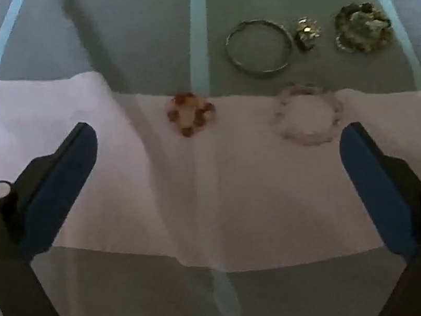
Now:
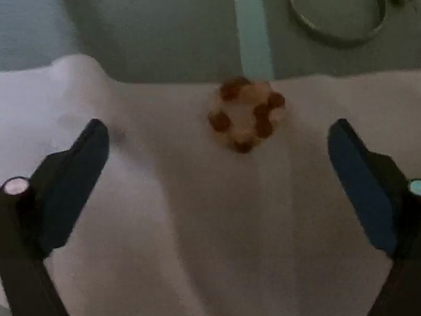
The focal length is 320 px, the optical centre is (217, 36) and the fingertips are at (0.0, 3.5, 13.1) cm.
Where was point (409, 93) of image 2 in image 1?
[301, 109]
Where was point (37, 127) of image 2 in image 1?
[59, 118]
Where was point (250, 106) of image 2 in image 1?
[192, 109]
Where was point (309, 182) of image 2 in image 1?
[227, 157]
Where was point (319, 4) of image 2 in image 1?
[246, 49]
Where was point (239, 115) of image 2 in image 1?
[185, 113]
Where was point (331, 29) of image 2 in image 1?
[251, 66]
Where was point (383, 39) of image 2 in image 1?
[288, 73]
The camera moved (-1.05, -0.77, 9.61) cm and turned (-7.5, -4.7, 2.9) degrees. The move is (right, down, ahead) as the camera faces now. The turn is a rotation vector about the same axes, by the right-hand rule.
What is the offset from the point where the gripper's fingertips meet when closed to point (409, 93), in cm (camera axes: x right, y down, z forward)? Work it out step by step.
Same point in image 1: (301, 109)
Lens distortion: too large to triangulate
Depth by eye: about 13.8 cm
Right of the camera: about 9.6 cm
Down from the camera: about 2.9 cm
Offset = (right, down, depth) - fingertips = (9.6, 2.9, 13.8) - (0.0, 3.5, 13.1) = (9.6, -0.6, 0.7) cm
Would the fingertips close on that exact spot? no
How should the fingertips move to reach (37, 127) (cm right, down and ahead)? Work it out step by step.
Same point in image 1: (59, 118)
Lens distortion: noticeable, but triangulation still works here
Without the rotation = (59, 118) rotated by (7.5, 4.7, -2.9) degrees = (97, 79)
Disparity in x = 97 - 37 = 60 px
Pixels from centre = 97 - 217 = -120 px
Depth = (focal length * move right - pixels from centre * move ahead) / disparity = (320 * (-1.05) - (-120) * 9.61) / 60 = (-336 - (-1153.2)) / 60 = 817.2 / 60 = 13.6 cm
Right of the camera: about -8.9 cm
Down from the camera: about 4.5 cm
Offset = (right, down, depth) - fingertips = (-8.9, 4.5, 13.6) - (0.0, 3.5, 13.1) = (-8.9, 1.0, 0.5) cm
Would the fingertips close on that exact spot? no
